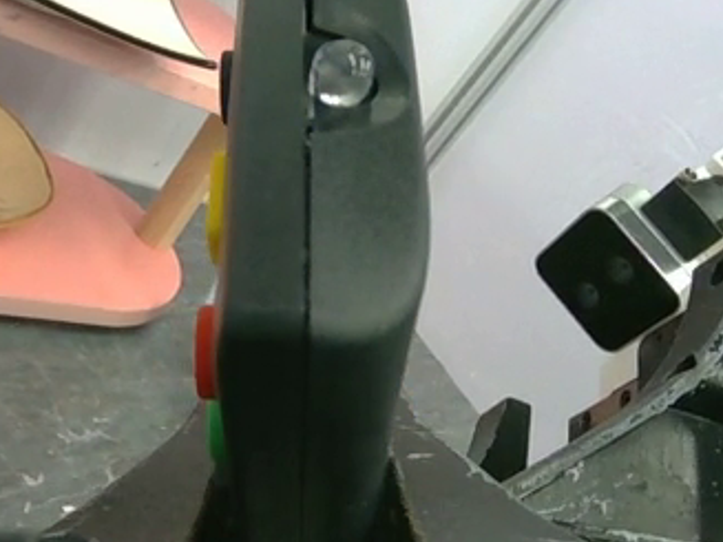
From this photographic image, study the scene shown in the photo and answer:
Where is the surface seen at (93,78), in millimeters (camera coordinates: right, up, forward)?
(-225, 162, 720)

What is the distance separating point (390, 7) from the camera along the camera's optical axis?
0.069 metres

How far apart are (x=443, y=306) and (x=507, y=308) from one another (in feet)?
0.257

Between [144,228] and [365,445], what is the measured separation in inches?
23.83

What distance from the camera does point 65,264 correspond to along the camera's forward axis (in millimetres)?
557

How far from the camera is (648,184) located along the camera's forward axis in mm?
845

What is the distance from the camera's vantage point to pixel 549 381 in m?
0.870

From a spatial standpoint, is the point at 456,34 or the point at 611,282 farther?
the point at 456,34

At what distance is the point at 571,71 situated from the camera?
3.002 feet

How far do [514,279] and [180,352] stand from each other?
418mm

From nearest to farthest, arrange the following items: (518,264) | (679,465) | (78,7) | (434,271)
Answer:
1. (679,465)
2. (78,7)
3. (518,264)
4. (434,271)

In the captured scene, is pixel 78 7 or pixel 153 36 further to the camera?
pixel 153 36

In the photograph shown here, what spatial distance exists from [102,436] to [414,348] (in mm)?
455

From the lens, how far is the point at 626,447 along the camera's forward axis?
17.7cm

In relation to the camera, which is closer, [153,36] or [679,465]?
[679,465]

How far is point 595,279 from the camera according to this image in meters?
0.282

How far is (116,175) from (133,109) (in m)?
0.068

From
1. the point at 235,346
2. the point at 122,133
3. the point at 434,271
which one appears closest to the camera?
the point at 235,346

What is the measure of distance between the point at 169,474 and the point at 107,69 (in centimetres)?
37.4

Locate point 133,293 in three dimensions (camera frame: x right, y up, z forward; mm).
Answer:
(-155, -15, 585)

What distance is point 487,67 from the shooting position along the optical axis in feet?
3.148

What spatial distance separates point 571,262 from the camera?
0.937 feet

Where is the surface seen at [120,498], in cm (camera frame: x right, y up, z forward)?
(-2.4, -2.2, 8.3)
